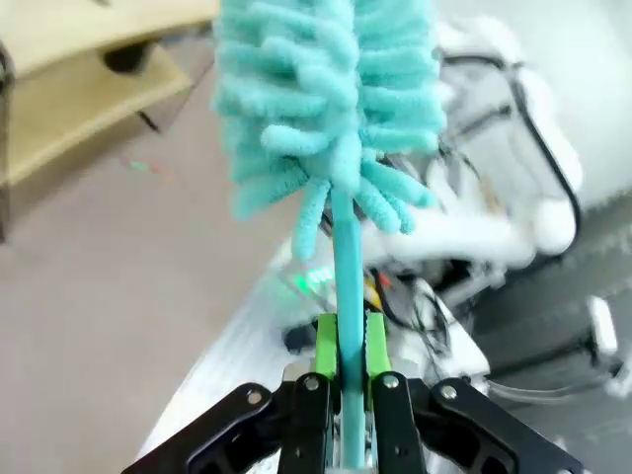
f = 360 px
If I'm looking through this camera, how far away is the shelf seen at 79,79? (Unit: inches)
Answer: 16.9 in.
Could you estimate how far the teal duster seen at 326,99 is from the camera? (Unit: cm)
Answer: Close to 9.4 cm.
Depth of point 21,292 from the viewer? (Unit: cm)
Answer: Somewhere near 40.1 cm.
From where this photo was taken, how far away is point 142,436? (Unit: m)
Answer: The camera is 0.448 m from point 142,436.
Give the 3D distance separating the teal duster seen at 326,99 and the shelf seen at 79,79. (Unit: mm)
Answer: I get 549 mm.
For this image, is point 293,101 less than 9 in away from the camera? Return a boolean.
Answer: true
